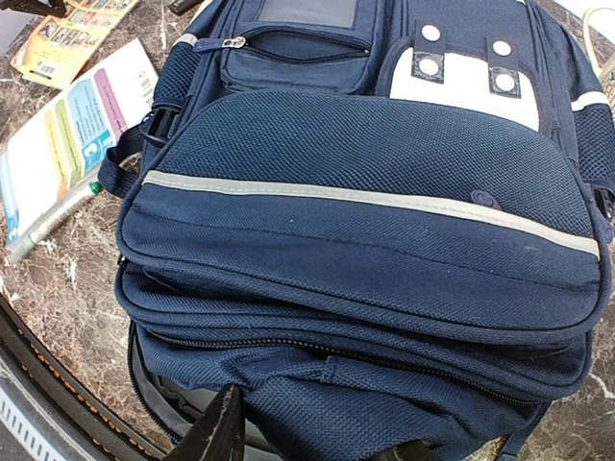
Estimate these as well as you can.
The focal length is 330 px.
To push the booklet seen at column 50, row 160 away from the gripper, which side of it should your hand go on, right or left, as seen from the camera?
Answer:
right
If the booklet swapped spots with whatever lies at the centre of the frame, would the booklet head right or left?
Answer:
right
